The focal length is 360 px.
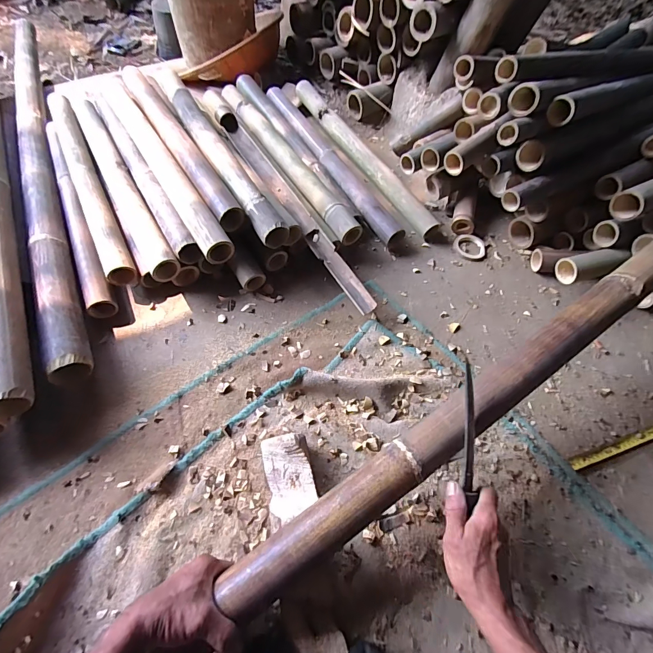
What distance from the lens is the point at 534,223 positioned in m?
0.805

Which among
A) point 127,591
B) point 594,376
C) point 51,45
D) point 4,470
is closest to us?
point 127,591

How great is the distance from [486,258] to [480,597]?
678mm

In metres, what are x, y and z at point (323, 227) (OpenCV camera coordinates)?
(-0.007, -0.216, 0.785)

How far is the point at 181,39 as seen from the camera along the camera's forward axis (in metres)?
1.163

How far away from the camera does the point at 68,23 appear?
173.7 cm

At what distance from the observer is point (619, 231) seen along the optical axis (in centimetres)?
71.4

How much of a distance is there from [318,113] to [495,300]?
73.2 cm

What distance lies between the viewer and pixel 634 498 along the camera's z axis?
1.925 ft

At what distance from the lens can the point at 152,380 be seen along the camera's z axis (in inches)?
25.57

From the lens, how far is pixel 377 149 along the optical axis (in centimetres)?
104.5

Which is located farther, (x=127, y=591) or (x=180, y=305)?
(x=180, y=305)

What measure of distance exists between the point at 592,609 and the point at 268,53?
163.1cm

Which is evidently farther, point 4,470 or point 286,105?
point 286,105

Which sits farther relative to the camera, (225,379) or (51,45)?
(51,45)

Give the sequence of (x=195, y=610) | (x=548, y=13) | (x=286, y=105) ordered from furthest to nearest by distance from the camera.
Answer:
(x=548, y=13), (x=286, y=105), (x=195, y=610)

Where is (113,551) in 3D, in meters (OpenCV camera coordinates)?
(-0.302, 0.320, 0.510)

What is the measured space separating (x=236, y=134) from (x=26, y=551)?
36.37 inches

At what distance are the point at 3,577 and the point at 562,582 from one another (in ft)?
2.566

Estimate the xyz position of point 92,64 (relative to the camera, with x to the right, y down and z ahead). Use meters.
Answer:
(-1.050, -1.174, 1.610)

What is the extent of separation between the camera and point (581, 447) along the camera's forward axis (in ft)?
2.053

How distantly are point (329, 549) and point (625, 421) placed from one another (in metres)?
0.591

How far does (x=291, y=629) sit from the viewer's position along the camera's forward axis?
0.461 m
